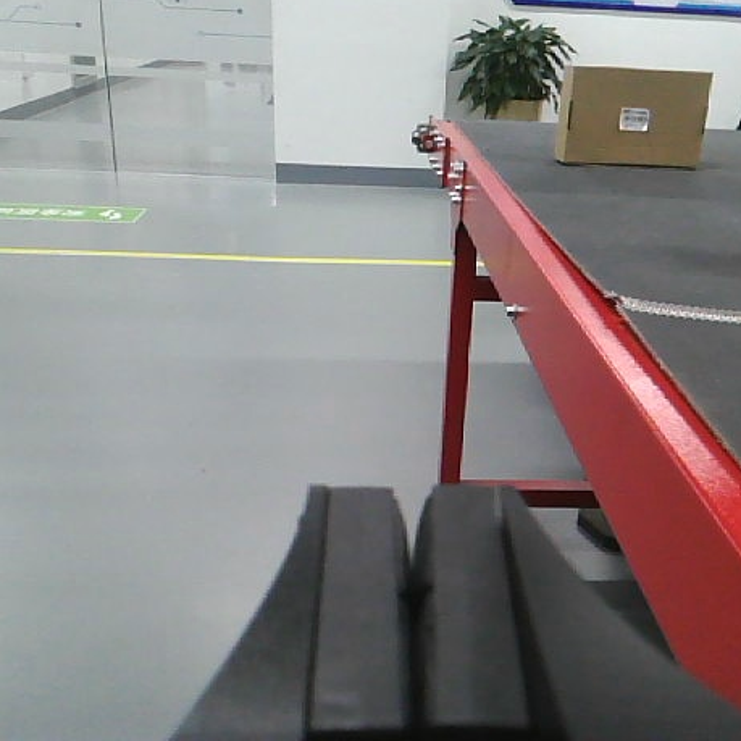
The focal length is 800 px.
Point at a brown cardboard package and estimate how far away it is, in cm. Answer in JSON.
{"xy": [622, 115], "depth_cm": 110.2}
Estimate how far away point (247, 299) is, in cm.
306.0
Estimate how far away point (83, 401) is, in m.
2.199
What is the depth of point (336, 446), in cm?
204.9
